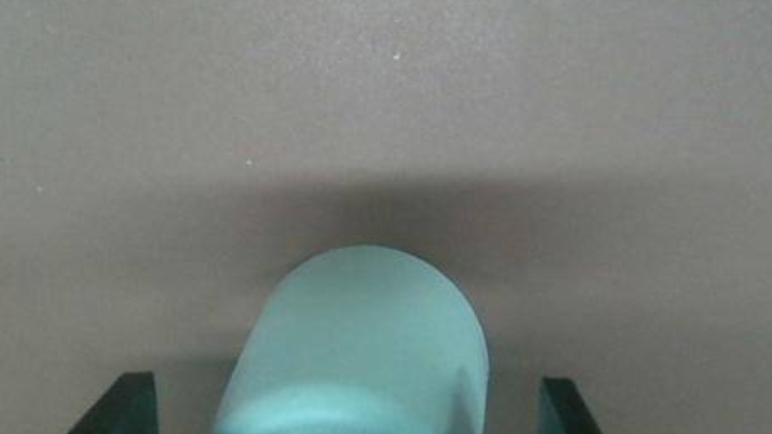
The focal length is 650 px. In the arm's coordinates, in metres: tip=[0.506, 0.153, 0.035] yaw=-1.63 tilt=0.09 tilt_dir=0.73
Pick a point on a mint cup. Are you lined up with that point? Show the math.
Mint cup: pixel (347, 409)
Where the gripper would land: (354, 394)
Gap right in the picture ≈ 0.004 m
Gap up in the picture ≈ 0.014 m, after correcting for the viewing angle (in raw pixels, the point is below the landing spot)
Picture right, in the arm's axes = (cos(yaw), sin(yaw)) = (cos(-1.63), sin(-1.63)) = (-0.059, -0.998)
Picture up, in the arm's axes = (-sin(yaw), cos(yaw)) = (0.998, -0.059)
Move = gap right · picture right + gap up · picture up = 0.004 · (-0.059, -0.998) + 0.014 · (0.998, -0.059) = (0.014, -0.005) m
Target = tip + move = (0.506, 0.153) + (0.014, -0.005) = (0.520, 0.148) m
Length of the move = √(0.014² + (-0.005)²) = 0.015 m
Lined up (within 0.02 m)? 0.015 < 0.02, so yes
